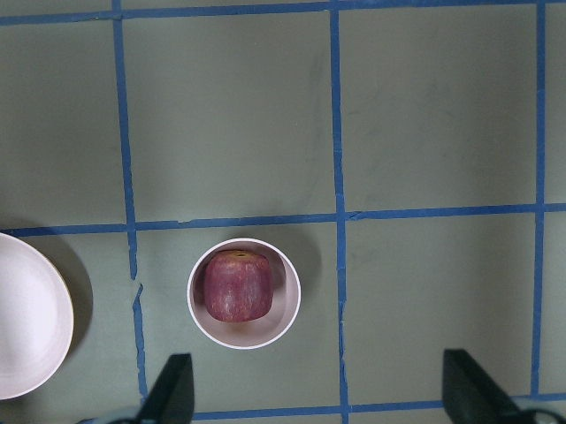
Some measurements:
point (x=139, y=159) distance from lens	46.7 cm
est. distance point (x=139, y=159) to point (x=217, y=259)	14.8 cm
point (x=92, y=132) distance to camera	46.3 cm
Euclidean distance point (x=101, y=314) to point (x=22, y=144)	21.5 cm
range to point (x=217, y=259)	43.7 cm
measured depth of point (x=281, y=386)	49.7 cm
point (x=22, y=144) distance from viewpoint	46.3 cm
